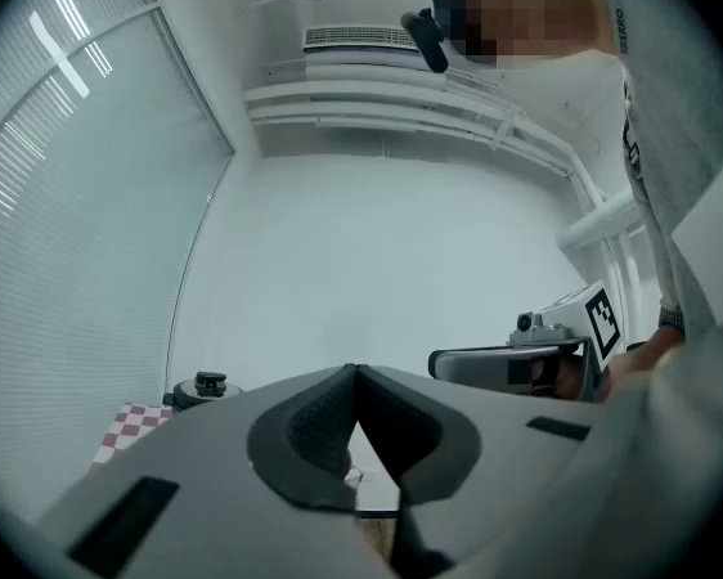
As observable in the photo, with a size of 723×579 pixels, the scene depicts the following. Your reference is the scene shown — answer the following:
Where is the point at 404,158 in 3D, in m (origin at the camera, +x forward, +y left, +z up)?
(1.345, -0.358, 1.044)

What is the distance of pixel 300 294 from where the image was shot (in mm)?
1077

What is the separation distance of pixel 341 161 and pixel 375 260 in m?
0.88

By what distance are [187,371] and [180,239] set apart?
741 mm

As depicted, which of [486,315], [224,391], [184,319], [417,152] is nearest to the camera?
[224,391]

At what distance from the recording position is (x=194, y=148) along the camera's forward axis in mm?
681

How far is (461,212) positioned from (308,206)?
3.538 ft

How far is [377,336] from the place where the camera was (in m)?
1.03

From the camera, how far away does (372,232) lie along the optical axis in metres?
1.18

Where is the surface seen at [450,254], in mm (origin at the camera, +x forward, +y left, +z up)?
(1159, -568, 217)

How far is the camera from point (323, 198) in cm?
122.5

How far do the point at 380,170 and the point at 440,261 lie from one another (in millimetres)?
820

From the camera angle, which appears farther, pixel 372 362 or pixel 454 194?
pixel 454 194

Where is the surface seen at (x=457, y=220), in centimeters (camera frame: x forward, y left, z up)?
(122.1, -66.9, 46.6)

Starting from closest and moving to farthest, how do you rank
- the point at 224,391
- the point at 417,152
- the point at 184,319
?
1. the point at 224,391
2. the point at 184,319
3. the point at 417,152

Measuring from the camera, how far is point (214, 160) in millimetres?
855

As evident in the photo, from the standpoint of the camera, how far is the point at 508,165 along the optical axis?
1.41 m

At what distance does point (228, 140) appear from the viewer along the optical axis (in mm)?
891

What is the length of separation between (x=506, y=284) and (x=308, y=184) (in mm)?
1541

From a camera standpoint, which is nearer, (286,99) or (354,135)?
(286,99)

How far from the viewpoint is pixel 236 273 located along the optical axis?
1090mm

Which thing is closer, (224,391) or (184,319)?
(224,391)

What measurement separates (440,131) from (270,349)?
6.156 feet
